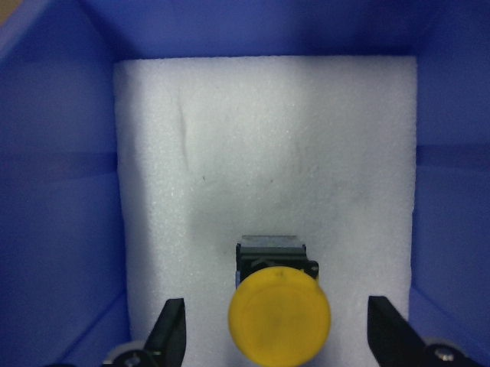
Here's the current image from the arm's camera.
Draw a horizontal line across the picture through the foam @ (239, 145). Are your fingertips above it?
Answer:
no
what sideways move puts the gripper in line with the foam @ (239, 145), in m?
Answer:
left 0.017 metres
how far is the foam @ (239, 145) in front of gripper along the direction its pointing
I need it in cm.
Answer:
5.2 centimetres
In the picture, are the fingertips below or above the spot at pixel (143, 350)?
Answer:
above
